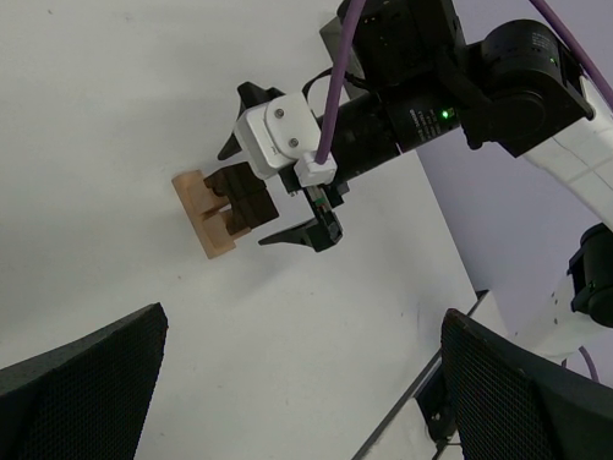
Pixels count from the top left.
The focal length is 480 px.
3D distance between point (567,109) and point (344,272) ... 38.0 cm.
3D distance between point (498,20) and point (195,245) ... 65.9 cm.
3D distance between point (237,277) and point (195,365) ... 10.8 cm.
point (195,365) depth (from camera) ... 44.5 cm.
closer to viewer point (567,109) vs point (344,272) ... Point (567,109).
point (98,212) depth value ... 42.4 cm.
distance camera to point (237,277) ... 51.5 cm.
distance from camera to point (195,245) ... 48.7 cm.
